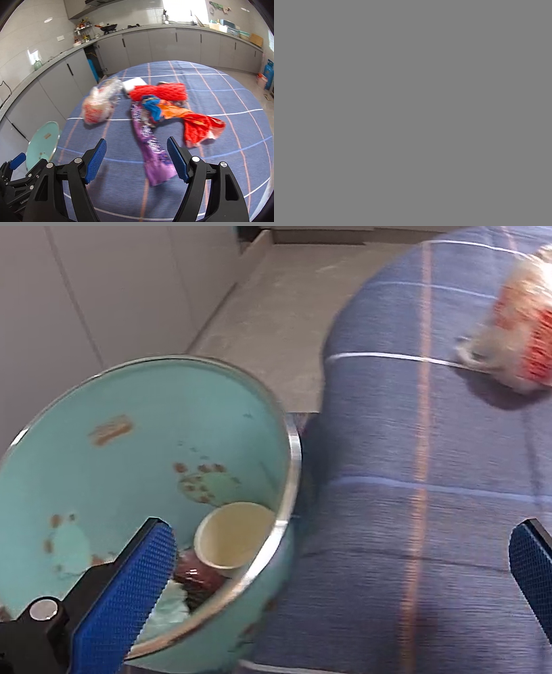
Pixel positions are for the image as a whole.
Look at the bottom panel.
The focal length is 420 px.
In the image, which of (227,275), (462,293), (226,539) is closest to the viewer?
(462,293)

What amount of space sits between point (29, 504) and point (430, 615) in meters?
0.288

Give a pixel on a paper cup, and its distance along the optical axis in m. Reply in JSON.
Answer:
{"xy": [232, 544], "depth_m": 0.353}

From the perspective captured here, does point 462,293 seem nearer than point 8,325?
Yes

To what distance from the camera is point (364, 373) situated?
0.233m

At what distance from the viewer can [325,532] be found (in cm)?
18.2

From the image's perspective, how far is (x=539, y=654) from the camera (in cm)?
11.9

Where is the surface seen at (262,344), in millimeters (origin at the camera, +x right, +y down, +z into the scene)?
(-48, -331, 1286)

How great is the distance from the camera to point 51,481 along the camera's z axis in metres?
0.307

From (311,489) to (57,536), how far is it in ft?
0.753

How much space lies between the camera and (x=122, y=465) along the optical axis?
357mm

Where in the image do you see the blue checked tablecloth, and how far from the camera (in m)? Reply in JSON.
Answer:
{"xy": [442, 503], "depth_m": 0.170}

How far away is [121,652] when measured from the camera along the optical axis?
0.083 m

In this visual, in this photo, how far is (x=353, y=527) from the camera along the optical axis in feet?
0.570

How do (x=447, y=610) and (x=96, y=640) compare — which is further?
(x=447, y=610)

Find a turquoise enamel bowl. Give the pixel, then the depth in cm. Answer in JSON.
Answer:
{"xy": [118, 450], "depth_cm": 34.7}

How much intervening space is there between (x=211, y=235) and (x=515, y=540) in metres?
1.316

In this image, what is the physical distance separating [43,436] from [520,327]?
0.333 metres

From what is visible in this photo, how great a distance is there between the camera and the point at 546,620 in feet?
0.256

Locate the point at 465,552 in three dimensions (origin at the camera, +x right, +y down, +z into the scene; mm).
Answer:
(75, 44, 154)
